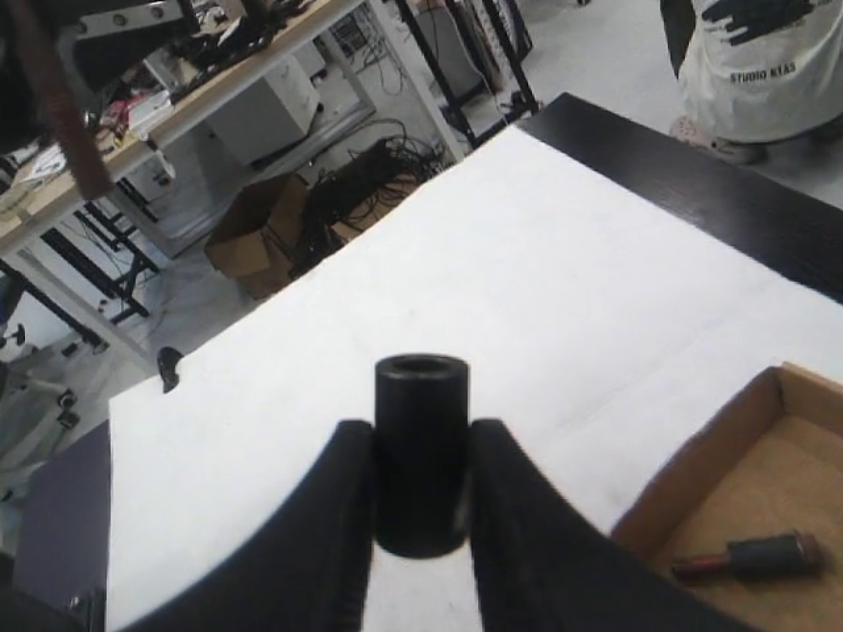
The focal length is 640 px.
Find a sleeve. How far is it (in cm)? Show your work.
Pixel: (422, 396)
Edges: (422, 354), (422, 558)
Apparent size = 558 - 354 = 204 px
Real size ≈ 3.5 cm
Distance from the camera = focal length * real size / apparent size = 640 * 3.5 / 204 = 11.0 cm
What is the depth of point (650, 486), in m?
0.36
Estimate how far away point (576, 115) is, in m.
0.75
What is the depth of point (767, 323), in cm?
44.5
